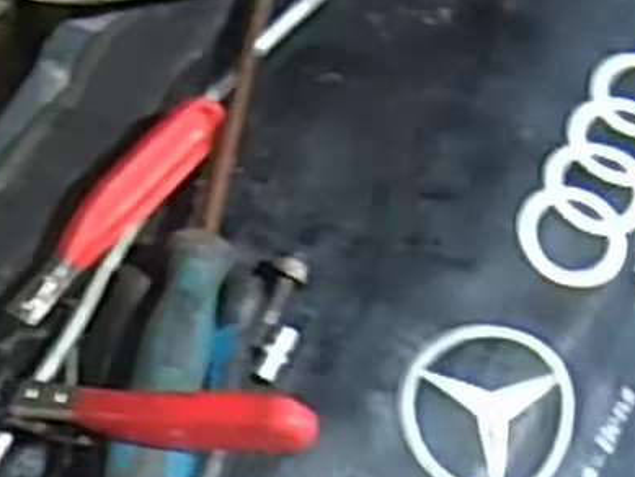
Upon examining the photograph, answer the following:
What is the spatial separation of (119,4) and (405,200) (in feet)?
0.567

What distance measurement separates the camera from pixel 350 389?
527 mm

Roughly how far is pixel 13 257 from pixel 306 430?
20.1 centimetres

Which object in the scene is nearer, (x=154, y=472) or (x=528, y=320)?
(x=154, y=472)

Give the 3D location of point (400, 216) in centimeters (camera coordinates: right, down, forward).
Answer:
(3.7, -1.0, 56.4)

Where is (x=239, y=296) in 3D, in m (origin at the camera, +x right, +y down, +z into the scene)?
(-0.033, 0.024, 0.531)

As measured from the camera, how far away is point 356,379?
0.529m

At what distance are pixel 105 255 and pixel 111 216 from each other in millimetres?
18

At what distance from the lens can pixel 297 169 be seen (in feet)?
1.924

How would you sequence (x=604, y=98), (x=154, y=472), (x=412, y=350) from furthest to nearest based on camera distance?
(x=604, y=98) > (x=412, y=350) > (x=154, y=472)

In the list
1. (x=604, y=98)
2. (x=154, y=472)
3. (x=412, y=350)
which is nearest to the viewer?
(x=154, y=472)

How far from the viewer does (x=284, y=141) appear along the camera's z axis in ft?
1.949

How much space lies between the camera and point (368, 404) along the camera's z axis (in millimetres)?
523

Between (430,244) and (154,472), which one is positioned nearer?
(154,472)

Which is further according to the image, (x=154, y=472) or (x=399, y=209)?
(x=399, y=209)

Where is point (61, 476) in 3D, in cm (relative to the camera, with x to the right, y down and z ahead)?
(-10.3, 9.6, 51.5)

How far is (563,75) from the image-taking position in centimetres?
60.1

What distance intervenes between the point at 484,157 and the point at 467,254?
0.170 ft

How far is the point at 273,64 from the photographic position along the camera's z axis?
24.03 inches

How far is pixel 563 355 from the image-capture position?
547 mm

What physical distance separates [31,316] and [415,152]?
0.615 ft

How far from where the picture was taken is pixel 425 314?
1.777 feet

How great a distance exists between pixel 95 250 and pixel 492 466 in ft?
0.627
